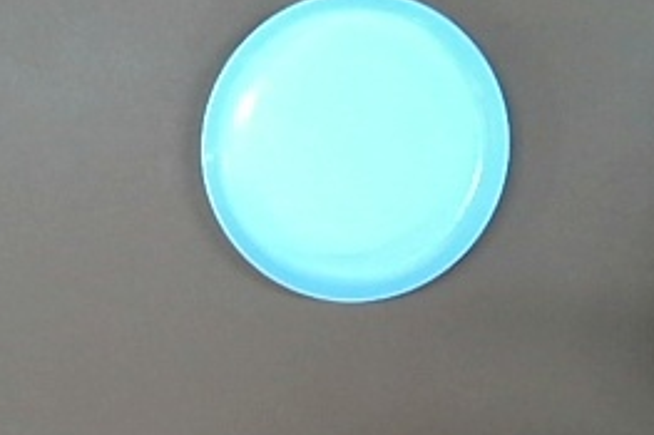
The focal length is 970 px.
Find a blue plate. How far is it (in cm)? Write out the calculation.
Location: (359, 120)
Edge pixels: (202, 146), (508, 146)
Size in the image = 508 − 202 = 306 px
Real size ≈ 18.6 cm
Distance = focal length × real size ÷ size in the image = 970 × 18.6 ÷ 306 = 59.0 cm
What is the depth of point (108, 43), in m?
0.601
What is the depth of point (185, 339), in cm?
63.4
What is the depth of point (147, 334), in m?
0.635
